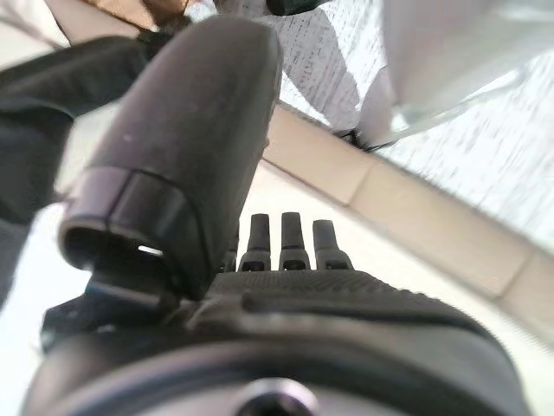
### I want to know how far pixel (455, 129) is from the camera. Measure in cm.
48

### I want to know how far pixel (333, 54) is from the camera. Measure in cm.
52

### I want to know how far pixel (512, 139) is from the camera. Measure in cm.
46

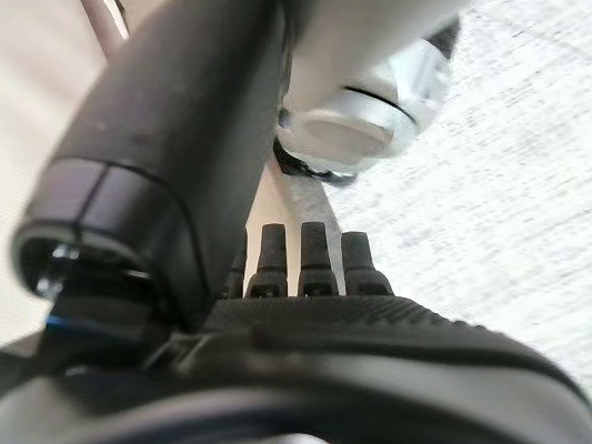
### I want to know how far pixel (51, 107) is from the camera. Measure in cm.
33

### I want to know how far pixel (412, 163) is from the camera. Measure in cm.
51

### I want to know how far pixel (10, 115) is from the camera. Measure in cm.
30

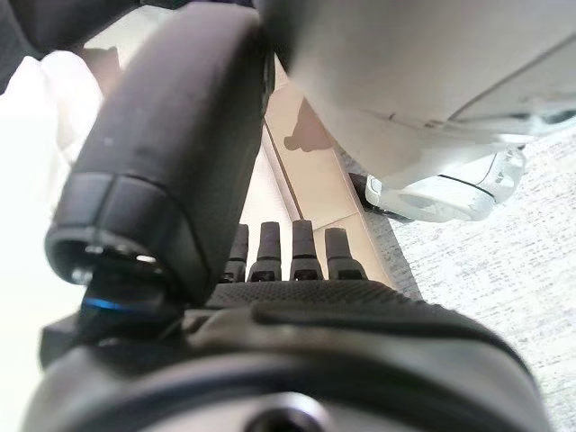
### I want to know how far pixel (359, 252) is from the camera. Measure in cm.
34

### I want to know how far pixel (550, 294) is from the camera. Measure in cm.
43

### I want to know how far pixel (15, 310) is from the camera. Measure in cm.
27

